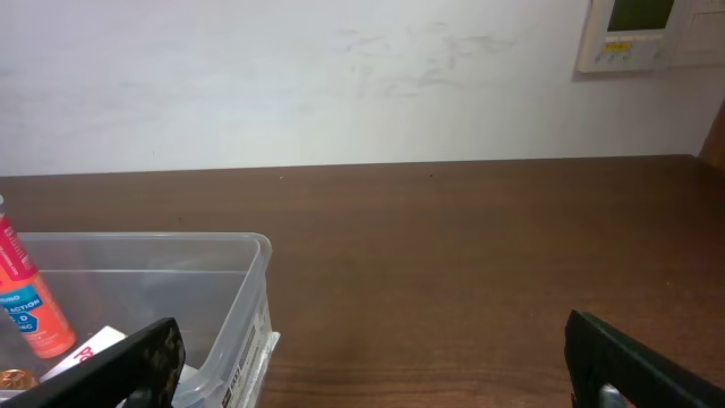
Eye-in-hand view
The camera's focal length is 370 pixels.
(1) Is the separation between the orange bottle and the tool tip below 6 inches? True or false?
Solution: False.
